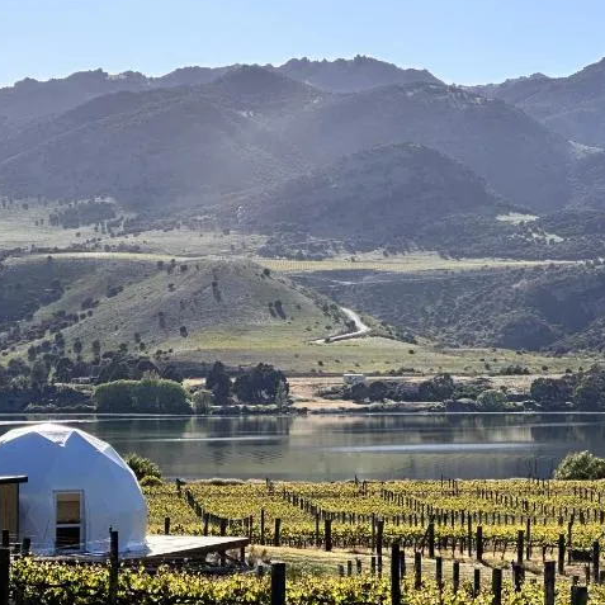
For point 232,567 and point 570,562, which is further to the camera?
point 570,562

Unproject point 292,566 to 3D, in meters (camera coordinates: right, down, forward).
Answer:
(-0.29, 7.60, 45.65)

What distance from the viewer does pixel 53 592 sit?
101 ft

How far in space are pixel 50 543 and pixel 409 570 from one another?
10.1 metres

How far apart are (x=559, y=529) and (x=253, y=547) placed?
43.8 feet

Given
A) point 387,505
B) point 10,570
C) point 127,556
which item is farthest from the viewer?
point 387,505

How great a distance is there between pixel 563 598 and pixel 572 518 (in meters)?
36.7

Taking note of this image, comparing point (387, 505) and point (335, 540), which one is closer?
point (335, 540)

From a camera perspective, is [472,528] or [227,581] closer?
[227,581]

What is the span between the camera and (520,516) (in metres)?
71.3

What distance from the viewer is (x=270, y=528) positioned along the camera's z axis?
6495 centimetres

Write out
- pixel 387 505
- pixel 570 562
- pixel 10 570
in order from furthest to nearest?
1. pixel 387 505
2. pixel 570 562
3. pixel 10 570

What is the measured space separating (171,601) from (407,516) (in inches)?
1698

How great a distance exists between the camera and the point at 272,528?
214 feet

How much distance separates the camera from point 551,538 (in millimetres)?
56729

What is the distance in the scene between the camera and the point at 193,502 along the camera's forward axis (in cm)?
7753

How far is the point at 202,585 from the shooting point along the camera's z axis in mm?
30845

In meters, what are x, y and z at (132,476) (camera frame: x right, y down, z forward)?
(-5.08, 5.20, 47.40)

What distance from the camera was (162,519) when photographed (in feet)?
224

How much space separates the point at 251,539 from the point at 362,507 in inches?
701

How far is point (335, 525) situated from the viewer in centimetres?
6482

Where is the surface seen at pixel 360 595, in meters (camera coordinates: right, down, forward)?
(1.09, 5.46, 29.52)

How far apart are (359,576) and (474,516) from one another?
121ft
